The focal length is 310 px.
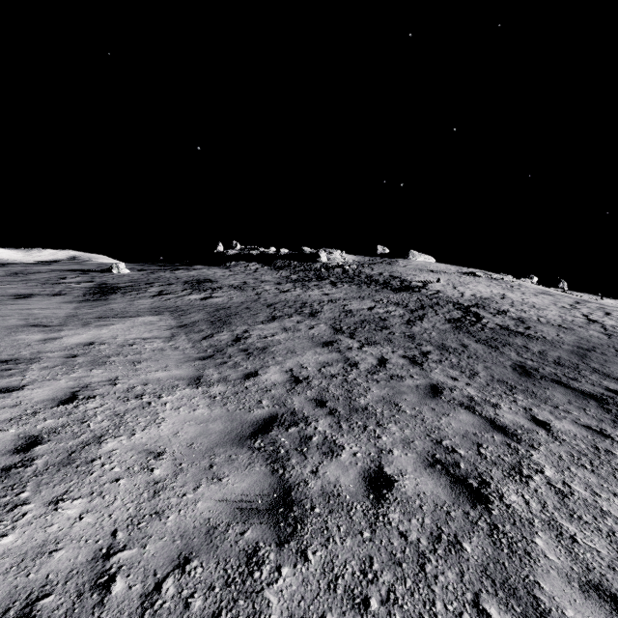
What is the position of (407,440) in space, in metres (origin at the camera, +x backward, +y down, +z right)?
(-4.59, 1.96, 1.46)

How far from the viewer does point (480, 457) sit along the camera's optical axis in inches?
168

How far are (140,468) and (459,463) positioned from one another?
3928mm

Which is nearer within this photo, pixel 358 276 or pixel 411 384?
pixel 411 384

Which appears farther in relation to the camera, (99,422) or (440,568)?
(99,422)

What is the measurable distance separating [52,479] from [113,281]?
2517 cm

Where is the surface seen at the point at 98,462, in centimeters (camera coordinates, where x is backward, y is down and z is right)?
(-349, 173, -239)

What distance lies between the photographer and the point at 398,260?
51531 millimetres

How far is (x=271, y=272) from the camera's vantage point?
1455 inches

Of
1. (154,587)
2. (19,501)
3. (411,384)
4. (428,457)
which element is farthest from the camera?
(411,384)

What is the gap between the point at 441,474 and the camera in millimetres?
3818

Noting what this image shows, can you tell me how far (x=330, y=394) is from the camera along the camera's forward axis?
6277 millimetres

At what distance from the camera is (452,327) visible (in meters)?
14.0

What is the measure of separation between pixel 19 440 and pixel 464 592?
4.85 m

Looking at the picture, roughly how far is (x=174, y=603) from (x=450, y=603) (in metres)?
1.97

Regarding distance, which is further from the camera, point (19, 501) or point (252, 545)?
point (19, 501)

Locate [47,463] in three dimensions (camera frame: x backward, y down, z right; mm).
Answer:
(-3350, 1680, -2831)

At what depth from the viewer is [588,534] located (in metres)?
3.06

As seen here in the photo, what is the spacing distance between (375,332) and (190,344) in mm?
7039

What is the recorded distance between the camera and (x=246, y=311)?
14852 millimetres

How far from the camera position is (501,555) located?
2.70 meters

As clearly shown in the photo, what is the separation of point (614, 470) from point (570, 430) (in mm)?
1324

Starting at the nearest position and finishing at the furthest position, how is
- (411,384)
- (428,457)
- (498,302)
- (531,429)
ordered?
(428,457) < (531,429) < (411,384) < (498,302)
